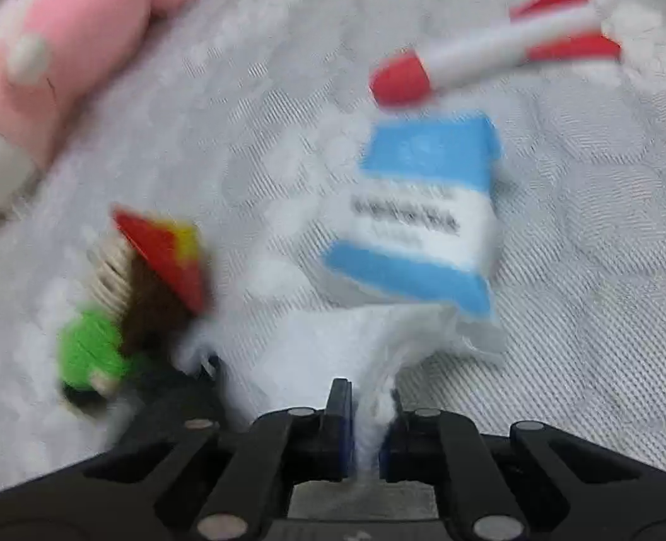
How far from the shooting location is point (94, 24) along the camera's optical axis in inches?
17.31

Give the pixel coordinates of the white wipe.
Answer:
[359,355]

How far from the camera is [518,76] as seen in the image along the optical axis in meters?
0.281

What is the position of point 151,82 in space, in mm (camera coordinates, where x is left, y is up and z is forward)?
(217, 222, 497)

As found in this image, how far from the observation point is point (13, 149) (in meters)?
0.406

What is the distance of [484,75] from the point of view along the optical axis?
29.2 cm

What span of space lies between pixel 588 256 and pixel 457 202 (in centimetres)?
7.5

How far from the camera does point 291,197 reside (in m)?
0.298

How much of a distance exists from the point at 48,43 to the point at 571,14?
0.467 m

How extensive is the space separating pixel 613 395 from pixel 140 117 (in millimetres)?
487

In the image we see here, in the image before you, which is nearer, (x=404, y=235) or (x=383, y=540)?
(x=383, y=540)

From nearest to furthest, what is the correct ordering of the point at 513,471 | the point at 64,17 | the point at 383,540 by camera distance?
the point at 383,540 → the point at 513,471 → the point at 64,17

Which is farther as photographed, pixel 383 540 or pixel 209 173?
pixel 209 173

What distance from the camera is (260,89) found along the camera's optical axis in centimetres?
39.0

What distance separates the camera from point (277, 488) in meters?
0.070

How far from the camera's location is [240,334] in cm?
25.7

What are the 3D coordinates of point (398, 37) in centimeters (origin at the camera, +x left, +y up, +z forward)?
(-5.2, 19.7, 35.9)

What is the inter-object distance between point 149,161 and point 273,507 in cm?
39.5
